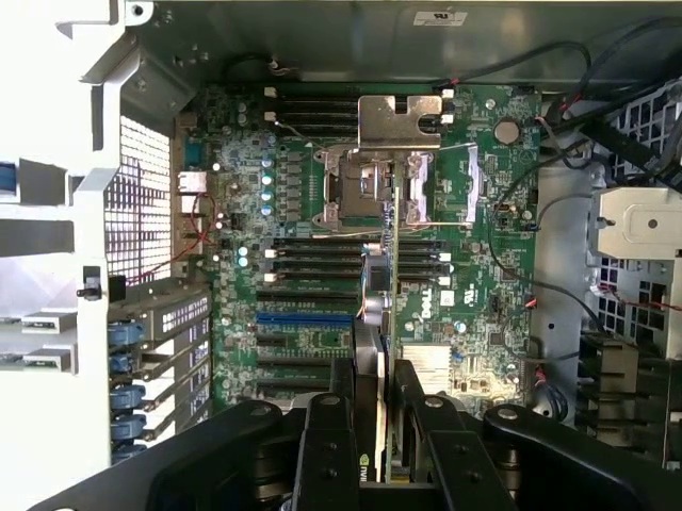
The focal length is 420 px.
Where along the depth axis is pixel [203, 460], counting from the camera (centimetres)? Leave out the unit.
8.4
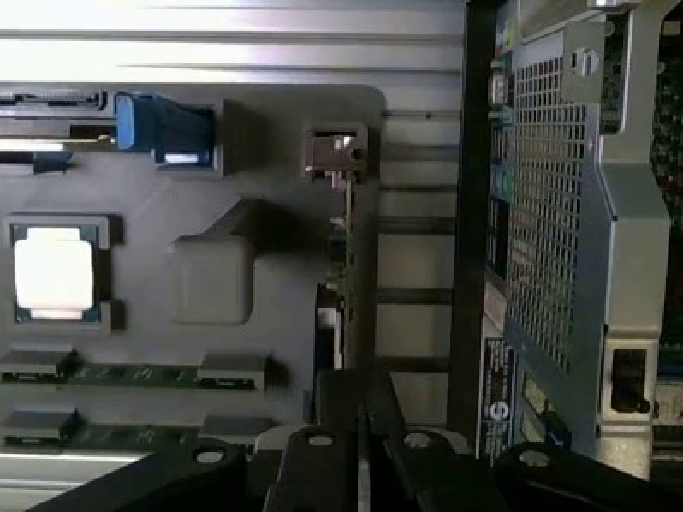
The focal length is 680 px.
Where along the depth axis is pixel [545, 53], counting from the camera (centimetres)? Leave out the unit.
26.2
